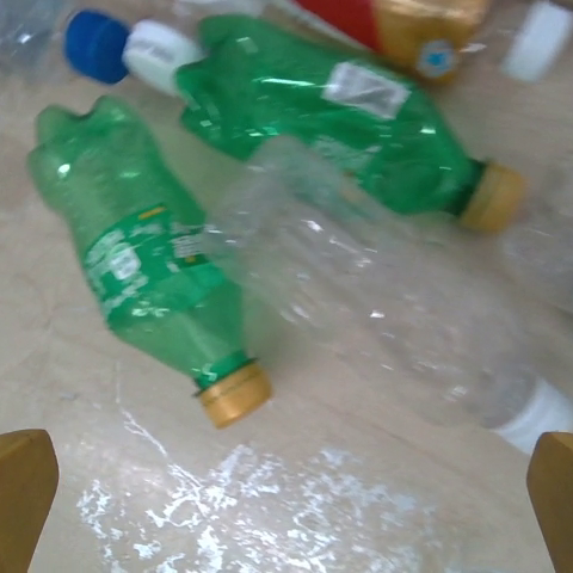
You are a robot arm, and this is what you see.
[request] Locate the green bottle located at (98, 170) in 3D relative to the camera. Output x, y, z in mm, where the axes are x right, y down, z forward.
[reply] [-82, -49, 201]
